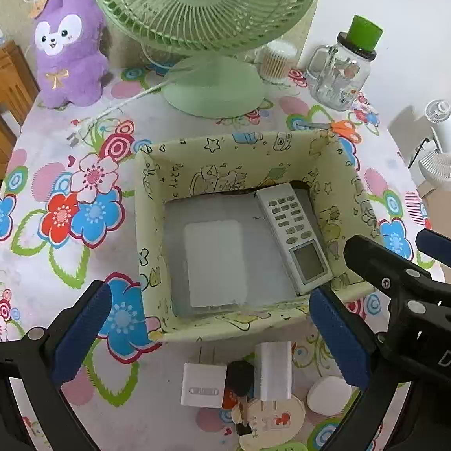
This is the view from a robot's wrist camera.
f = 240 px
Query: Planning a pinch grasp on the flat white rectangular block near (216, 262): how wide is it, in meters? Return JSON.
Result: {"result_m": 0.052}
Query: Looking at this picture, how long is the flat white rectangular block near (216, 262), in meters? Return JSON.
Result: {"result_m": 0.079}
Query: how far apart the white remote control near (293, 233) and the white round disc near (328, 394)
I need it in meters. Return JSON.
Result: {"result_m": 0.188}
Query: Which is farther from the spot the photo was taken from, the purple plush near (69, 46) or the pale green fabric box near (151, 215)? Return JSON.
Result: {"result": "purple plush"}
